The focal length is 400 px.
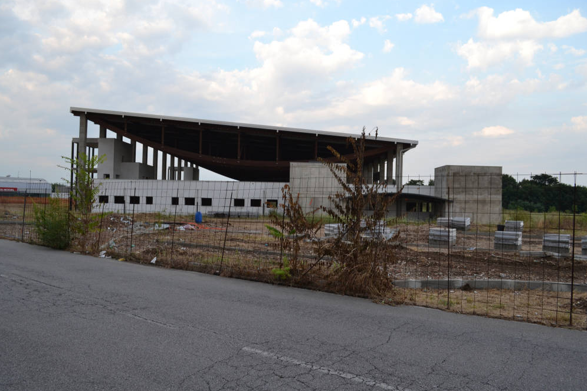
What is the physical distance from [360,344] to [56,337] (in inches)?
149

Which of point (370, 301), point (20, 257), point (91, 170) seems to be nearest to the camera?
point (370, 301)

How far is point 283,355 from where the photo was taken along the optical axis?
455 cm

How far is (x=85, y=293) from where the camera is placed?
738cm

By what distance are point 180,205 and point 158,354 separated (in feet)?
121

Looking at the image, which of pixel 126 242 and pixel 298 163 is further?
pixel 298 163

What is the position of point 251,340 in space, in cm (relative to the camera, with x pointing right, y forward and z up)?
(-52, 503, -182)

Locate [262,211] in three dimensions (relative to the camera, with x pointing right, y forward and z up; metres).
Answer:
(-2.96, 37.93, -1.51)

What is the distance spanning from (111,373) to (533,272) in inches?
492

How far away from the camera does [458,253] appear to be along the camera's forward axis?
1574 centimetres

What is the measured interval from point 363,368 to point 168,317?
3137mm

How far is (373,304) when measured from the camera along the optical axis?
743cm

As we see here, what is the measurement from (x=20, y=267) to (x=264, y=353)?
8.44 m

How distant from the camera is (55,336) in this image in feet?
16.4

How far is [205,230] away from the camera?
22692 millimetres

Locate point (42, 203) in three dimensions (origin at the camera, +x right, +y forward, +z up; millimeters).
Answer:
(-11330, 18100, -347)

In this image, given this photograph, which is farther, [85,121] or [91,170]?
[85,121]

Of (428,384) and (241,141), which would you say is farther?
(241,141)

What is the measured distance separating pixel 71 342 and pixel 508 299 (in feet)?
26.4

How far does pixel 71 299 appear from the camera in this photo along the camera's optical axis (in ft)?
22.8

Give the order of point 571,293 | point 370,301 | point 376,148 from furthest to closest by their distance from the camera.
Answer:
1. point 376,148
2. point 370,301
3. point 571,293

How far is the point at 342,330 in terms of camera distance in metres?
5.63

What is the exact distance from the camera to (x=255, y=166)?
4507cm
